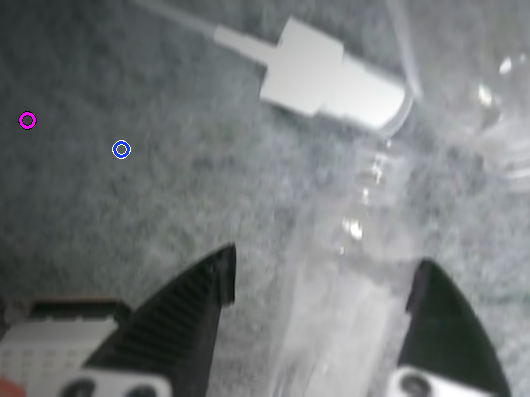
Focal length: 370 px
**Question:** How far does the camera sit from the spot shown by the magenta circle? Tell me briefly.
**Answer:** Close to 13.8 cm.

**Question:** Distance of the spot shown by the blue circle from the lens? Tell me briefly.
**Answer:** About 14.1 cm from the camera.

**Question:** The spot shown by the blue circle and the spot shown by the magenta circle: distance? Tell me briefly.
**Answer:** The distance is about 3.5 cm.

